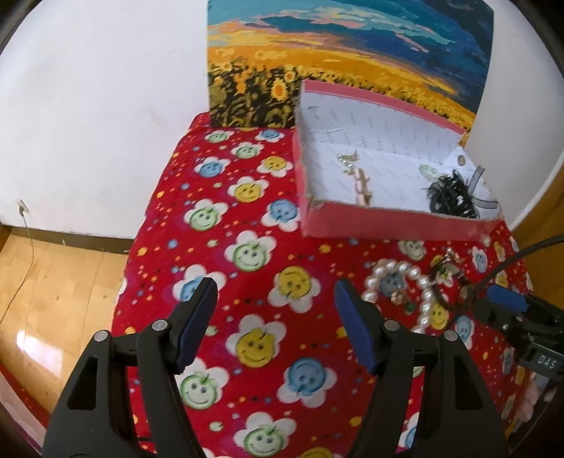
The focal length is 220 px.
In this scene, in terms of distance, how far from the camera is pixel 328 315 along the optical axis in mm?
152

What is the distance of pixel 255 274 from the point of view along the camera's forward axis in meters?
0.168

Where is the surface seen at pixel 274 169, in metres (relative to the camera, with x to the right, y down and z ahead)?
(-0.001, -0.064, 0.245)

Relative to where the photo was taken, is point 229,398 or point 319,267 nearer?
point 229,398

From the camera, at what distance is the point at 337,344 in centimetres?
13.8

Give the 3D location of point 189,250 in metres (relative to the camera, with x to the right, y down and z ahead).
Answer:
(-0.073, 0.021, 0.175)

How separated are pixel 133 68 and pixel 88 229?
2.186 ft

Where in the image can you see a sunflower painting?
(353, 53)

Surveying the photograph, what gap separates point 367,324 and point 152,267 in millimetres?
166

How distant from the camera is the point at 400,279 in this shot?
171 millimetres

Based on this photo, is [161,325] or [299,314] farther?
[299,314]

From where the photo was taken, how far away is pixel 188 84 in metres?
0.294

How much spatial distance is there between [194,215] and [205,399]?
160 millimetres

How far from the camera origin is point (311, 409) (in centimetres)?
10.7

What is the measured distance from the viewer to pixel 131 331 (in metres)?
0.128

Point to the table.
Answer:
(247, 218)

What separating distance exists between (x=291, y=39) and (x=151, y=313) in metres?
0.344

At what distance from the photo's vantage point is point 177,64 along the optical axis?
26.2cm

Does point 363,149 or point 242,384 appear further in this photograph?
point 363,149
